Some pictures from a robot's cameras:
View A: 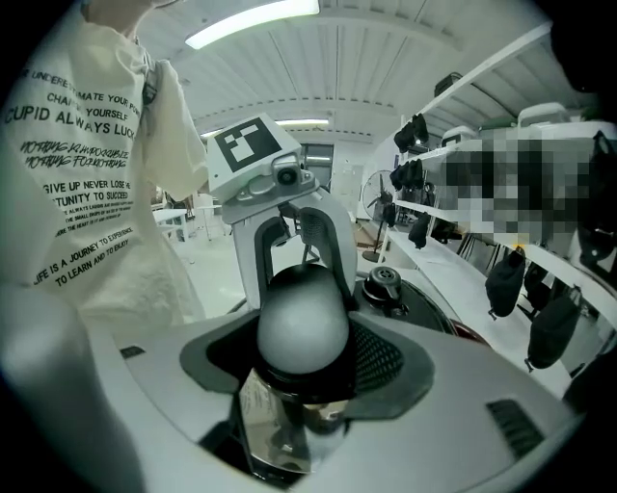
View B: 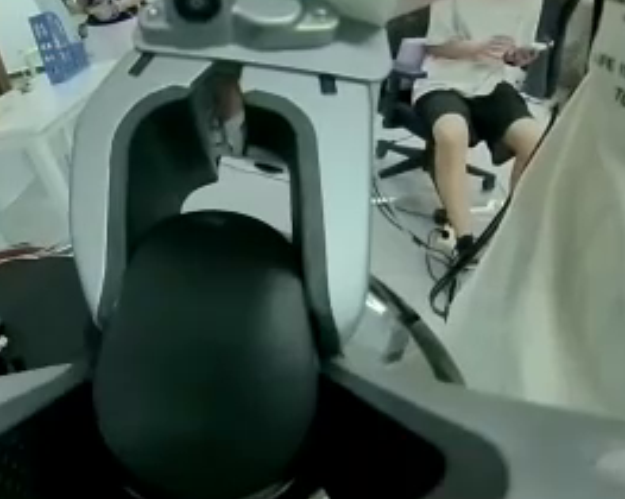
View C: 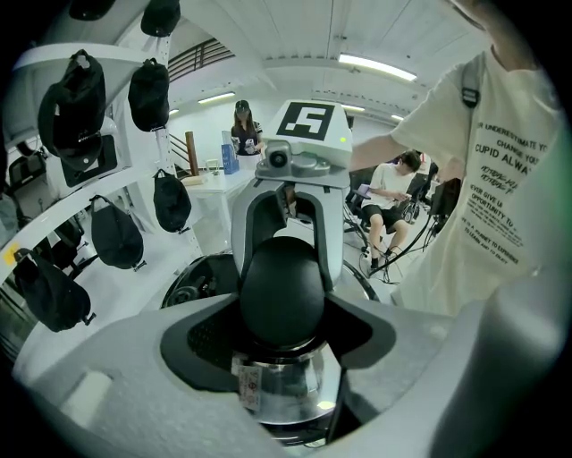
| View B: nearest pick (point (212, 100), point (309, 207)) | Point (309, 207) |
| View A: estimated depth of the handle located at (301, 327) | 2.8 inches |
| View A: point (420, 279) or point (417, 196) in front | Point (420, 279) |
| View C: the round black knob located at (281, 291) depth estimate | 3.8 inches |
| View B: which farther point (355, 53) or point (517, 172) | Point (517, 172) |
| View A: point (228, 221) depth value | 5.4 inches |
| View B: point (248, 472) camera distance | 3.5 inches |
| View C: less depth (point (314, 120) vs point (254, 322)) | Point (254, 322) |
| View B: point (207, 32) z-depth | 4.4 inches |
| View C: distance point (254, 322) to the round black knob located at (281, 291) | 1.2 inches |
